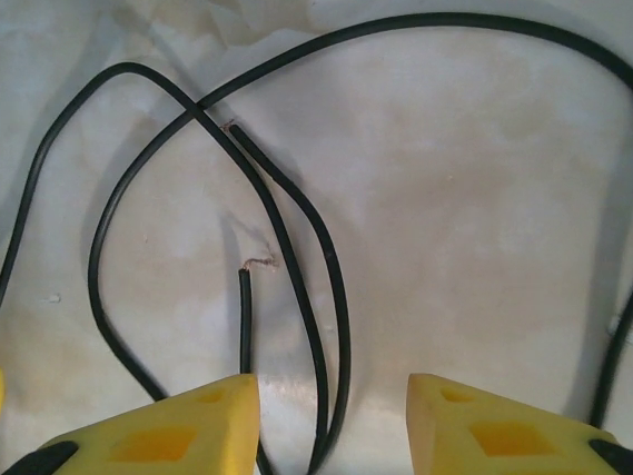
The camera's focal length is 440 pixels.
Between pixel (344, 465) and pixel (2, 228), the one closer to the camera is pixel (344, 465).
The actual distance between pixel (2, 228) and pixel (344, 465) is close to 0.152 m.
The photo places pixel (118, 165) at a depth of 0.148 m.
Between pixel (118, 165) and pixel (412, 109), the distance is 0.099 m.
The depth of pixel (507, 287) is 0.107 m.
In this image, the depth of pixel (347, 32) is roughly 0.116 m.
